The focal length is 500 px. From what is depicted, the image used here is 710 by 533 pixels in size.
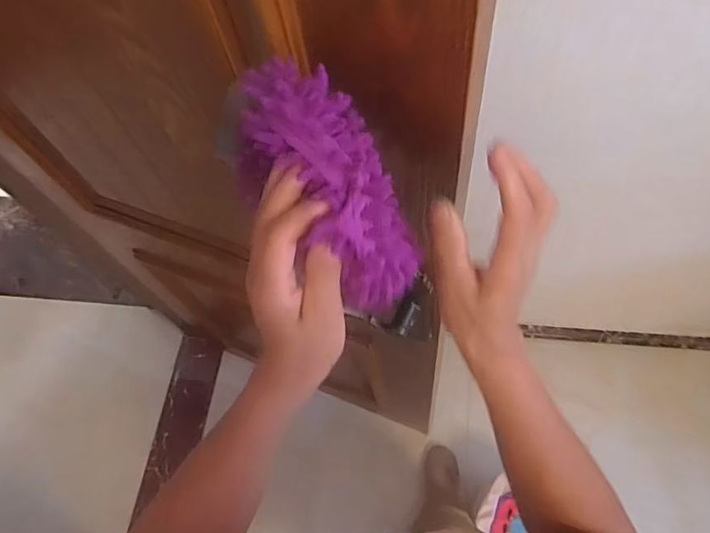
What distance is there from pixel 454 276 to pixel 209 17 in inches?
9.66

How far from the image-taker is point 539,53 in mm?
639

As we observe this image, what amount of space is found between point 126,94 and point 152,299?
1.21 m

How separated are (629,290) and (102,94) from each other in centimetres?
127.9

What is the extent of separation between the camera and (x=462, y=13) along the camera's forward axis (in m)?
0.27

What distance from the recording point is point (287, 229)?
0.30 m

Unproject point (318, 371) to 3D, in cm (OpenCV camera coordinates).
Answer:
(-2.5, 7.4, 35.6)

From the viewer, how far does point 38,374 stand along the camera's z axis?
5.832 feet

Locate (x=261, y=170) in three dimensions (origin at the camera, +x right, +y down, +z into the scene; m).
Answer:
(-0.060, -0.062, 0.330)

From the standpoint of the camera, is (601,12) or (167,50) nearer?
(167,50)

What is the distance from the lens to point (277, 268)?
30.7cm

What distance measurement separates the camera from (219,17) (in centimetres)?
35.5

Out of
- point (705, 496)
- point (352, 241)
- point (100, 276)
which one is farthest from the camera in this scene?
point (100, 276)

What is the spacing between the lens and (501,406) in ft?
1.35

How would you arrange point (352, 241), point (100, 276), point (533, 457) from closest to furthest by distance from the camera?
point (352, 241), point (533, 457), point (100, 276)

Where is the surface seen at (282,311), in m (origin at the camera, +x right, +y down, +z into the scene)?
(-0.044, 0.028, 0.317)

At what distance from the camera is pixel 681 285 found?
4.165 feet

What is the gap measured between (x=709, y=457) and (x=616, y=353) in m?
0.37

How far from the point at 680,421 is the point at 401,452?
33.36 inches

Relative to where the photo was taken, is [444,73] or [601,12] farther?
[601,12]

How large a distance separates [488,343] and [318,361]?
0.433 ft

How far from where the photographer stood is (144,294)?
5.334 ft

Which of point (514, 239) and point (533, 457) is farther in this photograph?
point (533, 457)
